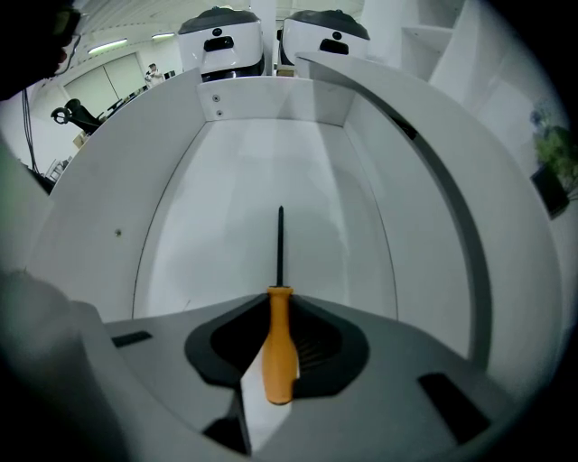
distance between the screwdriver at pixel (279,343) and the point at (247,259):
3 inches
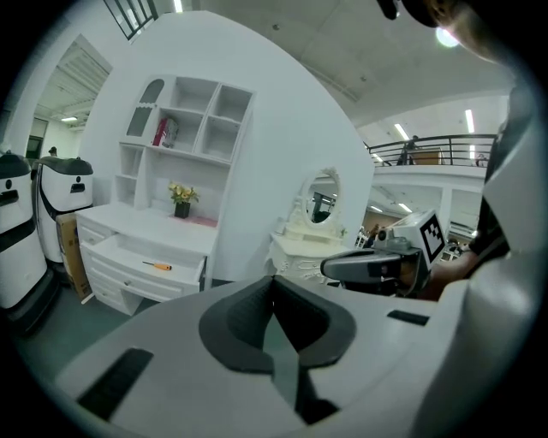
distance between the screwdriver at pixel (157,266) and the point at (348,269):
31 inches
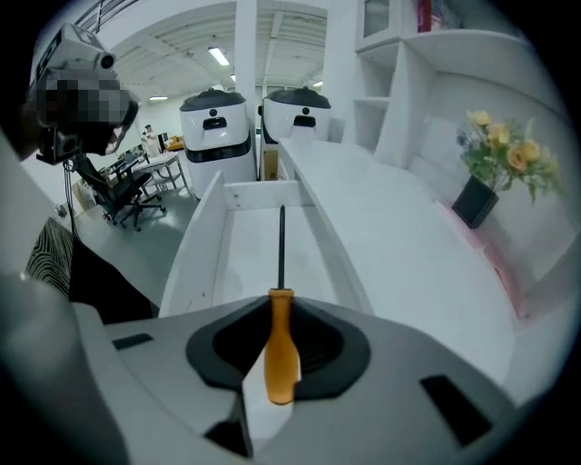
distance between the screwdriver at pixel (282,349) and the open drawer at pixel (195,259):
7 inches
